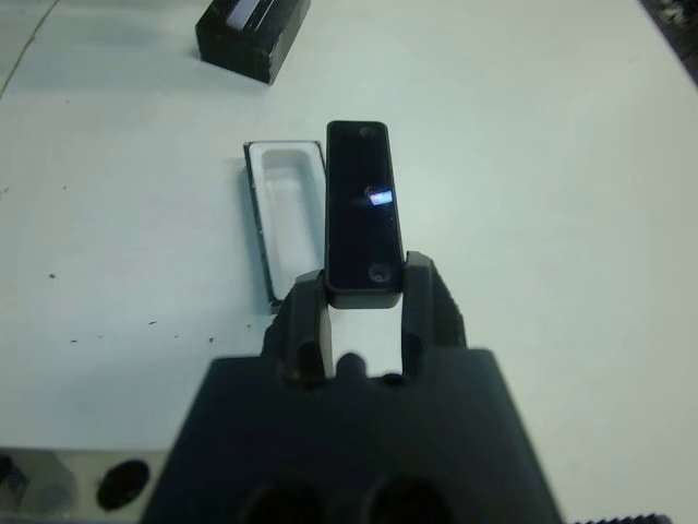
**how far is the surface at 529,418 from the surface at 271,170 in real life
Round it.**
~23 cm.

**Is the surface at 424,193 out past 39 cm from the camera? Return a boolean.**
False

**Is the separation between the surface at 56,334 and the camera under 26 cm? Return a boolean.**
True

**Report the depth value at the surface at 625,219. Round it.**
~29 cm.

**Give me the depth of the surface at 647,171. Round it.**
~32 cm.

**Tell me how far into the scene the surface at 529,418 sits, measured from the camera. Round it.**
~21 cm.

